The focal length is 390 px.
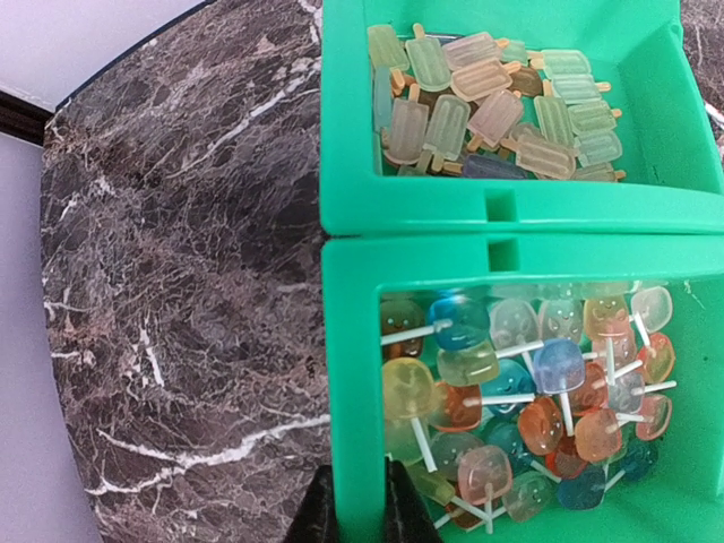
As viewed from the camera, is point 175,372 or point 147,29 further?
point 147,29

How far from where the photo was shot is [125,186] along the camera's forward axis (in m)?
0.24

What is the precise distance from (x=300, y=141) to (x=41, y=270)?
279 millimetres

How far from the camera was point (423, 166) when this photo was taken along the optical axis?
0.490 feet

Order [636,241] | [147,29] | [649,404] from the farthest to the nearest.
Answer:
[147,29]
[649,404]
[636,241]

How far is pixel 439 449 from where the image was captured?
13.7 cm

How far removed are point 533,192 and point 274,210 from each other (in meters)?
0.16

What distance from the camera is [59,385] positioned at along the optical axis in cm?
25.2

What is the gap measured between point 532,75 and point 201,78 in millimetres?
207

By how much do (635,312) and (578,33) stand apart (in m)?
0.13

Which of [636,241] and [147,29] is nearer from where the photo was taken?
[636,241]

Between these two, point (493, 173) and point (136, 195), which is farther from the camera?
point (136, 195)

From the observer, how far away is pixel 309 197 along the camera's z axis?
0.657ft

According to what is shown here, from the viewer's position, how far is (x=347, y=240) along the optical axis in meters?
0.07

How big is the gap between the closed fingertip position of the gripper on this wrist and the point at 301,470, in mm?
116

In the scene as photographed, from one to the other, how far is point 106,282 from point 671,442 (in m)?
0.35

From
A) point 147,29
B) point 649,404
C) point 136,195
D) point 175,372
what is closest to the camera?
point 649,404

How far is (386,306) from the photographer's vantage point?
0.14m

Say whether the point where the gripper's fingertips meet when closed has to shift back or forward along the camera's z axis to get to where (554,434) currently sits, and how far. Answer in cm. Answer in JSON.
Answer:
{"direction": "forward", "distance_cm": 4.2}

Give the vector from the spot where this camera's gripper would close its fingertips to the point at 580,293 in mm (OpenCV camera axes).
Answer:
(89, -46, 45)

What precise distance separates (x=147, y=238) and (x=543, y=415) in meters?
0.24

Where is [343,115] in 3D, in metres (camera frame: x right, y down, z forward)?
(-0.002, -0.033, 0.076)

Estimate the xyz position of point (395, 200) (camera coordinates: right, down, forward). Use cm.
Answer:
(0.8, -1.4, 7.2)

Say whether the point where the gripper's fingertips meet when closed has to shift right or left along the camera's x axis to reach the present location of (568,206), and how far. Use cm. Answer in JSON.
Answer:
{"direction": "right", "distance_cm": 4.3}

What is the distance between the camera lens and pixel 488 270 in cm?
7.3

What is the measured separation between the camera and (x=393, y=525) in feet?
0.21

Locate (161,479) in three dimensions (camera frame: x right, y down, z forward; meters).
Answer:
(-0.130, 0.140, 0.217)
